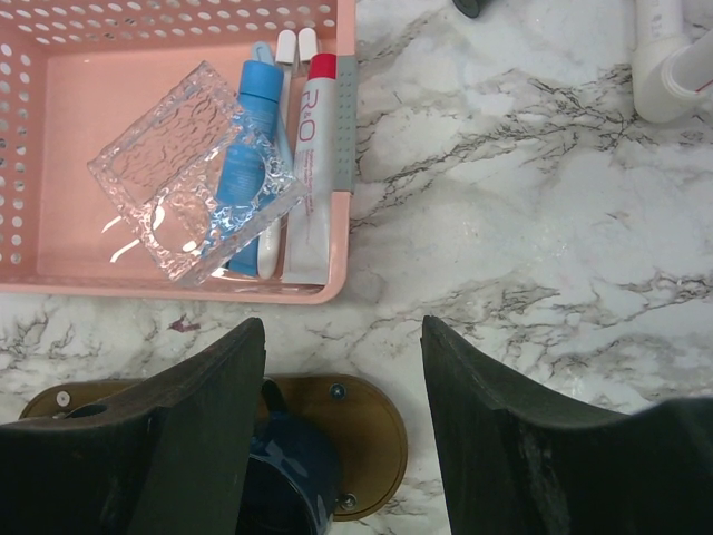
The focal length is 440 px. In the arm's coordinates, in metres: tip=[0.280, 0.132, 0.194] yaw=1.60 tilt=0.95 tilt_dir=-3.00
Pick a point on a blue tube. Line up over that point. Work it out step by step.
Blue tube: pixel (261, 80)
Where the gripper would land: (392, 314)
Gap right in the picture ≈ -0.080 m
Gap up in the picture ≈ 0.160 m
Picture right, in the arm's axes = (cos(yaw), sin(yaw)) = (cos(1.60), sin(1.60)) = (-0.029, 1.000)
Picture up, in the arm's axes = (-sin(yaw), cos(yaw)) = (-1.000, -0.029)
Move = gap right × picture right + gap up × picture up = -0.080 × (-0.029, 1.000) + 0.160 × (-1.000, -0.029) = (-0.158, -0.085) m
New position = tip + move = (0.280, 0.132) + (-0.158, -0.085) = (0.122, 0.047) m
Length of the move = √((-0.158)² + (-0.085)²) = 0.179 m
Lined up to begin with (within 0.02 m)? 0.179 ≥ 0.02, so no
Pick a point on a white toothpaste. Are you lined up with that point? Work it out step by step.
White toothpaste: pixel (308, 222)
Where the gripper would land: (392, 314)
Gap right in the picture ≈ -0.052 m
Gap up in the picture ≈ 0.065 m
Picture right, in the arm's axes = (cos(yaw), sin(yaw)) = (cos(1.60), sin(1.60)) = (-0.029, 1.000)
Picture up, in the arm's axes = (-sin(yaw), cos(yaw)) = (-1.000, -0.029)
Move = gap right × picture right + gap up × picture up = -0.052 × (-0.029, 1.000) + 0.065 × (-1.000, -0.029) = (-0.063, -0.054) m
New position = tip + move = (0.280, 0.132) + (-0.063, -0.054) = (0.217, 0.078) m
Length of the move = √((-0.063)² + (-0.054)²) = 0.083 m
Lined up (within 0.02 m)? 0.083 ≥ 0.02, so no
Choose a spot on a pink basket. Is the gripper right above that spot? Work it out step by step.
Pink basket: pixel (85, 66)
Where the gripper would land: (392, 314)
Gap right in the picture ≈ -0.256 m
Gap up in the picture ≈ 0.215 m
Picture right, in the arm's axes = (cos(yaw), sin(yaw)) = (cos(1.60), sin(1.60)) = (-0.029, 1.000)
Picture up, in the arm's axes = (-sin(yaw), cos(yaw)) = (-1.000, -0.029)
Move = gap right × picture right + gap up × picture up = -0.256 × (-0.029, 1.000) + 0.215 × (-1.000, -0.029) = (-0.208, -0.262) m
New position = tip + move = (0.280, 0.132) + (-0.208, -0.262) = (0.072, -0.130) m
Length of the move = √((-0.208)² + (-0.262)²) = 0.335 m
Lined up (within 0.02 m)? 0.335 ≥ 0.02, so no
